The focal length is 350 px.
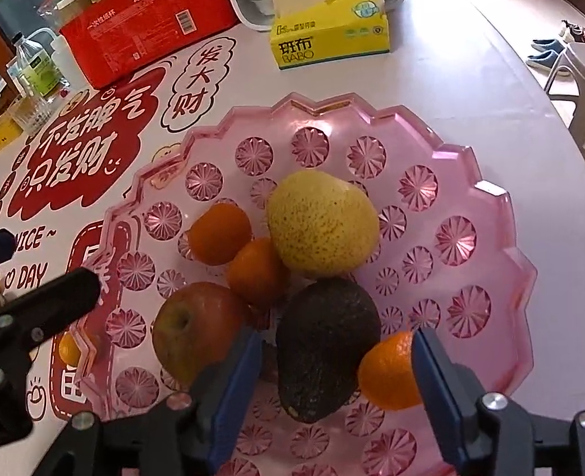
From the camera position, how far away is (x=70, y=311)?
0.346 feet

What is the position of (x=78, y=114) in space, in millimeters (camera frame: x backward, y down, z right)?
(-505, -220, -394)

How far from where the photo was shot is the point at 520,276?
0.456ft

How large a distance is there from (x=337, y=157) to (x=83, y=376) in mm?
227

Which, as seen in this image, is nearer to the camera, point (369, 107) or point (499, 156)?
point (369, 107)

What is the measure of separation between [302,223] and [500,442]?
13.5 centimetres

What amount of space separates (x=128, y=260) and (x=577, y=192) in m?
0.36

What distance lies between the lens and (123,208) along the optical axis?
0.769ft

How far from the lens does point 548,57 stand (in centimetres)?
120.0

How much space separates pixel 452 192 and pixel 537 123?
6.97 inches

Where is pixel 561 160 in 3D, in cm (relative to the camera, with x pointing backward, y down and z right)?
(-23.0, -7.1, 23.5)

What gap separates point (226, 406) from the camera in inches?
3.26

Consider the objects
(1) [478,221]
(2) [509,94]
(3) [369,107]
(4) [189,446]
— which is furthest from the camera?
(2) [509,94]

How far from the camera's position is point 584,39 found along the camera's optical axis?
1.21 m

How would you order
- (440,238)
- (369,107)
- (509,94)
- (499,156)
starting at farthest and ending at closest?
(509,94), (499,156), (369,107), (440,238)

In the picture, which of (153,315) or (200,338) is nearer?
(200,338)

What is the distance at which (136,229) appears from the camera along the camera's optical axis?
0.24 meters

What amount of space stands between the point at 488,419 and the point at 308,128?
217 millimetres

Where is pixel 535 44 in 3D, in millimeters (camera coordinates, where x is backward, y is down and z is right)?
(-1306, -1095, 1289)

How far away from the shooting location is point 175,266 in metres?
0.25

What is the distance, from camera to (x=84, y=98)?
0.54 meters

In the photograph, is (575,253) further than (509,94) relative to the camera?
No

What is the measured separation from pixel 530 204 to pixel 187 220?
26.9cm
